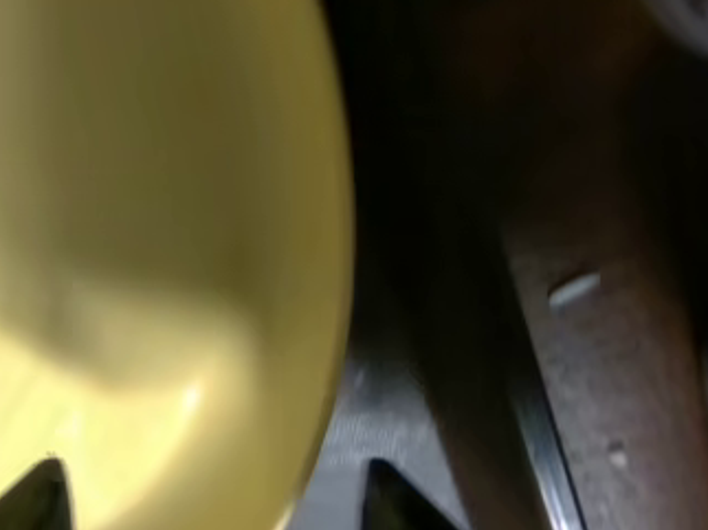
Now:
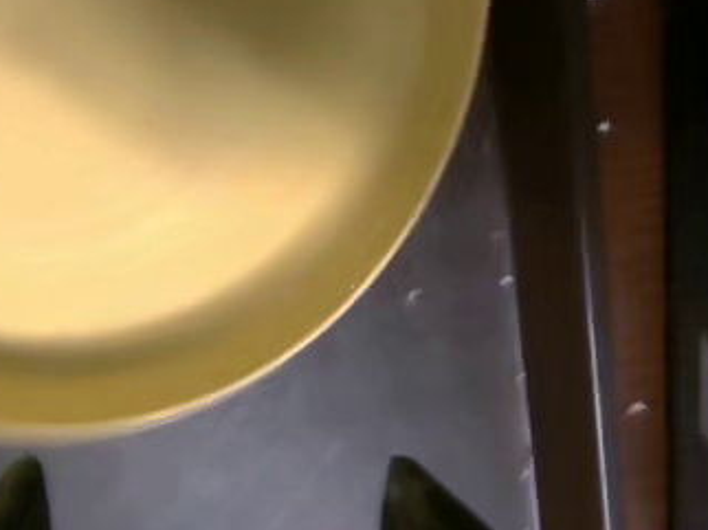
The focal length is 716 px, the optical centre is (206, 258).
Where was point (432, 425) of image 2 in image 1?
out of view
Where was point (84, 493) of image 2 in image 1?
out of view
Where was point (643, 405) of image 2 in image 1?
out of view
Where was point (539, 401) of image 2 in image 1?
out of view
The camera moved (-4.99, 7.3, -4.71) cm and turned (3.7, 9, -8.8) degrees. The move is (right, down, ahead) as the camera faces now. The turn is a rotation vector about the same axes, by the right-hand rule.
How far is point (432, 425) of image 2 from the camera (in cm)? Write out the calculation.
Same point in image 1: out of view, so can't triangulate
Depth by eye ≈ 17.5 cm
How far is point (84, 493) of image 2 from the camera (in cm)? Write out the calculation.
Same point in image 1: out of view, so can't triangulate
Depth by eye ≈ 18.6 cm
